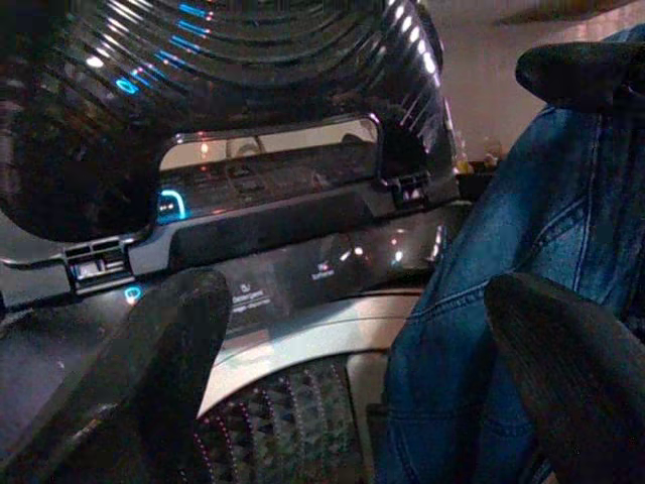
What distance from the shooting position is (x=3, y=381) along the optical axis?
253mm

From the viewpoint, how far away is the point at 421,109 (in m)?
0.474

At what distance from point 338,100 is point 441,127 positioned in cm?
15.3

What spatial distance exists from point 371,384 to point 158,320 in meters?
0.570

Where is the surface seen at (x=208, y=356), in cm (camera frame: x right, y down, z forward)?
(-2.5, 2.4, 8.7)

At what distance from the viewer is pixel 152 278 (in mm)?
377

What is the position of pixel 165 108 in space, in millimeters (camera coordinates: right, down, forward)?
(-133, -111, 339)

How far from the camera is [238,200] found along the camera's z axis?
1.347ft

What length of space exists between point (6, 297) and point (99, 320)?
0.224 ft

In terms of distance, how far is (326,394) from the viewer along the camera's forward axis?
584 millimetres

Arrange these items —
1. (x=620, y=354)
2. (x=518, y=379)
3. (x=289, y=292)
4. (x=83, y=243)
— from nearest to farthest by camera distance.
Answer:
(x=620, y=354) → (x=518, y=379) → (x=83, y=243) → (x=289, y=292)

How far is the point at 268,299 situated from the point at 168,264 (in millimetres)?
112

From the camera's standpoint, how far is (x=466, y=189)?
51.8 cm

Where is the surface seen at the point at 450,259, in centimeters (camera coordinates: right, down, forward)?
(8.9, 1.3, 29.0)

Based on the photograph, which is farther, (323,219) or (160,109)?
(323,219)

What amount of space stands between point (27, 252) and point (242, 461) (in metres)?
0.368

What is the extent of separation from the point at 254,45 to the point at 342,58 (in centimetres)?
9.2

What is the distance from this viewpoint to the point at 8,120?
0.296m

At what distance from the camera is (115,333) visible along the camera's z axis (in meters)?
0.070

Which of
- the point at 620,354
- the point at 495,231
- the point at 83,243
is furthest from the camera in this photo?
the point at 83,243

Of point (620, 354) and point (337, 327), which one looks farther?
point (337, 327)

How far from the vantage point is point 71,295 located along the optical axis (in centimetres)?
34.4

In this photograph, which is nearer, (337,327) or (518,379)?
(518,379)
